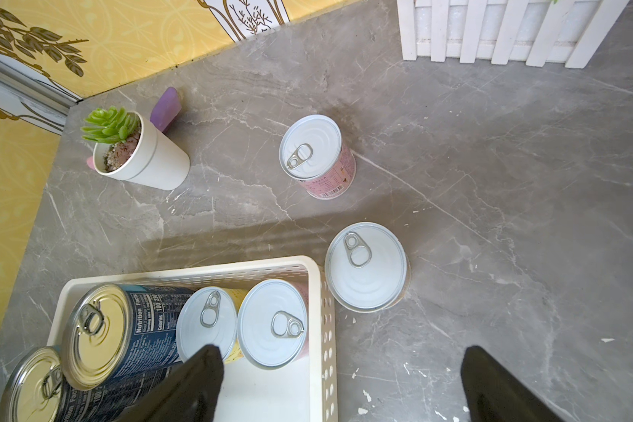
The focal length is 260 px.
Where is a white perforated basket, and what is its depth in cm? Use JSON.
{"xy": [287, 397], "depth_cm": 28.1}
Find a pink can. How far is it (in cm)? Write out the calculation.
Position in the image: (318, 161)
Edge pixels: (288, 174), (344, 144)
Apparent size = √((344 - 288)² + (174 - 144)²) = 64 px
Real size ≈ 7.0 cm
Depth = focal length · real size / apparent size = 260 · 7.0 / 64 = 28.4 cm
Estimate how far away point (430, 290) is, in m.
0.269
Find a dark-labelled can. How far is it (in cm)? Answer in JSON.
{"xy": [119, 340], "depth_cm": 23.4}
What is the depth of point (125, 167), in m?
0.337
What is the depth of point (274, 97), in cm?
41.4
